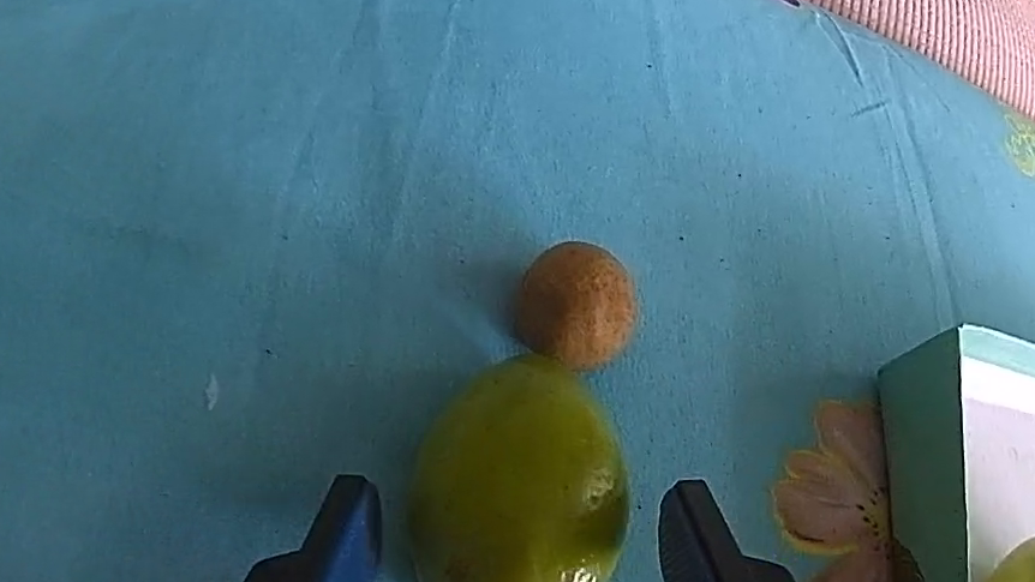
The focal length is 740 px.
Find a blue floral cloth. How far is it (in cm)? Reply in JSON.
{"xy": [21, 235], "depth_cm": 12.5}
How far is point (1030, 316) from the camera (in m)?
0.236
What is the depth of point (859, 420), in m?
0.184
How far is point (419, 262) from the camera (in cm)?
15.6
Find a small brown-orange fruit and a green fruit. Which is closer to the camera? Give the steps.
Small brown-orange fruit: pixel (574, 304), depth ~ 14.6 cm
Green fruit: pixel (520, 511), depth ~ 11.2 cm
Depths: 11.2 < 14.6
Closer: green fruit
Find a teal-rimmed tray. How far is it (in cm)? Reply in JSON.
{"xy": [922, 451], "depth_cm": 16.3}
